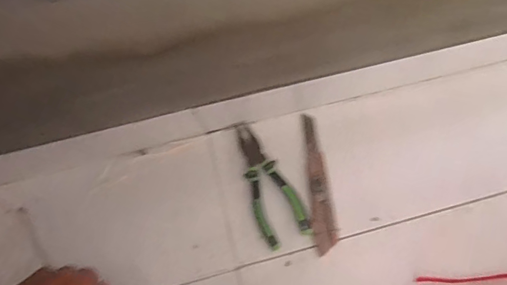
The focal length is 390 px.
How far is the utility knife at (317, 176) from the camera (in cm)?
53.5
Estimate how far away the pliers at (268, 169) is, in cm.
53.6
